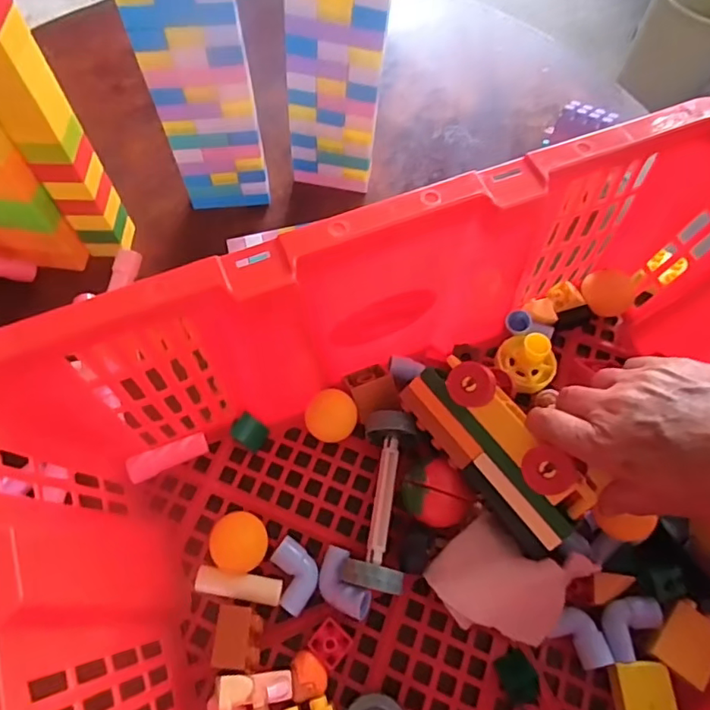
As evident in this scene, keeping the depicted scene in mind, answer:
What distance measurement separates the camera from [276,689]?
0.320m

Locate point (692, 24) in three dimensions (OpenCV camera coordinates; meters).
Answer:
(0.635, -0.625, 1.015)

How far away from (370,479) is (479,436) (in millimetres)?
87

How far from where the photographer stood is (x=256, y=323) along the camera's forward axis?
0.303m

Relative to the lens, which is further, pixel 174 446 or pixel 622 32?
pixel 622 32

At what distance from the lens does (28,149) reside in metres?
0.349

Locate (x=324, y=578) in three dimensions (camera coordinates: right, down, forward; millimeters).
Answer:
(-20, 142, 356)

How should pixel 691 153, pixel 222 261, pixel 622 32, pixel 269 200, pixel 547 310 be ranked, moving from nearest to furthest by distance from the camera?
pixel 222 261 → pixel 691 153 → pixel 547 310 → pixel 269 200 → pixel 622 32

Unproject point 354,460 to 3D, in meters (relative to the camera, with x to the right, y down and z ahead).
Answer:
(-0.001, 0.075, 0.398)

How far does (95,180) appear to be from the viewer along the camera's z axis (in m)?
0.393

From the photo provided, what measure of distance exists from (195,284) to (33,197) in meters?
0.198

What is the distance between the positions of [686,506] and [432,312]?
0.618 feet

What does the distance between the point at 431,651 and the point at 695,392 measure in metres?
0.219

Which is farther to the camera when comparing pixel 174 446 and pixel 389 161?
pixel 389 161

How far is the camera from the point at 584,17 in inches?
52.56

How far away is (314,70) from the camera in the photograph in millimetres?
393

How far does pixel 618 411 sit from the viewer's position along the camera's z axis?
0.280 metres

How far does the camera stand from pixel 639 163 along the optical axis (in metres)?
0.338

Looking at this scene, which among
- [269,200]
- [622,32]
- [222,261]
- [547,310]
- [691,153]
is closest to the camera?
[222,261]

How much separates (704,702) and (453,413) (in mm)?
220

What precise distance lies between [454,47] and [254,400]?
449 mm

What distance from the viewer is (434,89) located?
1.822 feet

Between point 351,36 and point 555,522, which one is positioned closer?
point 555,522
